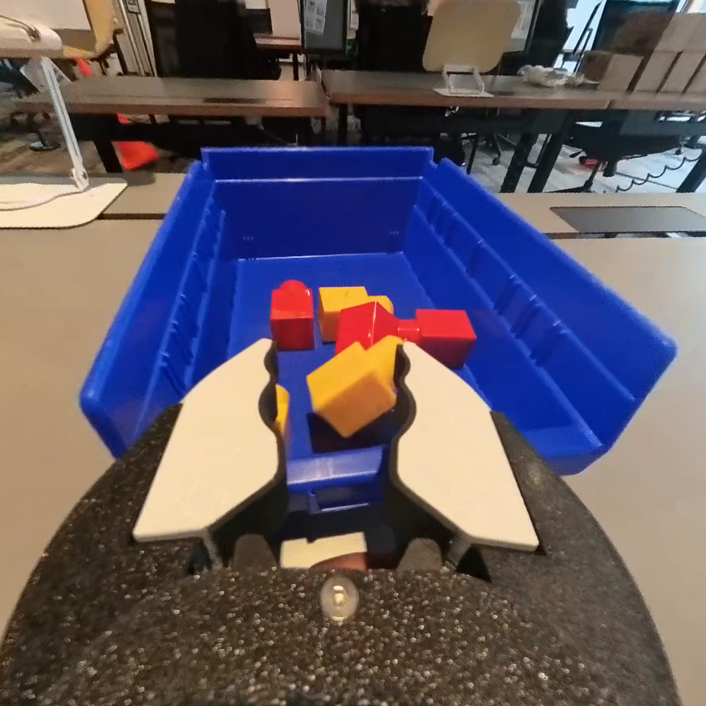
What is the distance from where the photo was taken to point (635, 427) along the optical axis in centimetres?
24.9

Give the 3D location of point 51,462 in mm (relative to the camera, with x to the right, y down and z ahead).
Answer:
(-178, 65, 183)

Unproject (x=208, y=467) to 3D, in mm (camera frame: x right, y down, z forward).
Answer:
(-32, 25, 70)

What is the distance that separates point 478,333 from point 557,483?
0.185 m

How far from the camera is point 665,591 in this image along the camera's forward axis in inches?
6.50

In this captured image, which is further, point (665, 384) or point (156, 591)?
point (665, 384)

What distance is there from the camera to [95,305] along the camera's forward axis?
289 mm

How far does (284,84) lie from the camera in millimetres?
1785

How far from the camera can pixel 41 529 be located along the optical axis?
159 mm

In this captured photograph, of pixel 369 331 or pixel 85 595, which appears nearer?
pixel 85 595

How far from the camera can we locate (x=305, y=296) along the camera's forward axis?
0.259 meters

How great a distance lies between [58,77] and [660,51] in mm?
4322

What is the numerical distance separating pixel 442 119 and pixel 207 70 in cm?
177.8

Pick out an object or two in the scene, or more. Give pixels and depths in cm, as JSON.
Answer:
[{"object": "yellow block", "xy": [353, 391], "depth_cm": 14.6}, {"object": "blue bin", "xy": [541, 312], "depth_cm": 19.5}]

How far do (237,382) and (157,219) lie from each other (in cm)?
42.0

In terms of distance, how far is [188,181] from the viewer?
9.19 inches

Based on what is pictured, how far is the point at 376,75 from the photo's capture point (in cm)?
176.2

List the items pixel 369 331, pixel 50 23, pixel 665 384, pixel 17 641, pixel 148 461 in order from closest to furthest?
pixel 17 641, pixel 148 461, pixel 369 331, pixel 665 384, pixel 50 23
